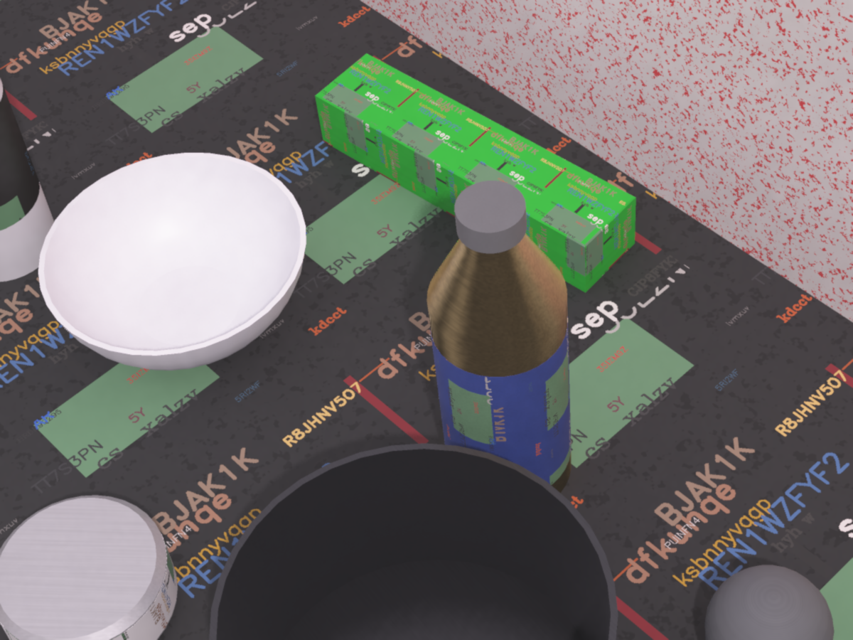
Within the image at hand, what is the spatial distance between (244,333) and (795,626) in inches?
12.38

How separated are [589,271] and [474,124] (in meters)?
0.114

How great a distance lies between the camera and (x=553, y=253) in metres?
0.911

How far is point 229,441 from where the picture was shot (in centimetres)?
87.1

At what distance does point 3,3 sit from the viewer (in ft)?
3.659

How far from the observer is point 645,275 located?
3.017ft

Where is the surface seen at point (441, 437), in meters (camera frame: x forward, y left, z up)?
(0.862, -0.008, -0.061)

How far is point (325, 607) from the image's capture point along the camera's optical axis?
0.799 m

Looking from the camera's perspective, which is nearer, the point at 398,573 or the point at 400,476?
the point at 400,476

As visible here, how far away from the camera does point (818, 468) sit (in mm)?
831

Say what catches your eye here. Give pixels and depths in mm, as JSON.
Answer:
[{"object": "bottle", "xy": [502, 338], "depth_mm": 722}, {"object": "box", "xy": [469, 153], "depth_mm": 936}]

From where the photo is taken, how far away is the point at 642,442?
850 millimetres

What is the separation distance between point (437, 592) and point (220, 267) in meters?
0.247

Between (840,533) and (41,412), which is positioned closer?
(840,533)

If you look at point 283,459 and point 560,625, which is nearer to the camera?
point 560,625

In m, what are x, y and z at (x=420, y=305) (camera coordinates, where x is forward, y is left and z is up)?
(0.919, 0.003, 0.008)

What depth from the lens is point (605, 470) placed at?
841 mm

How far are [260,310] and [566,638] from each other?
0.258m
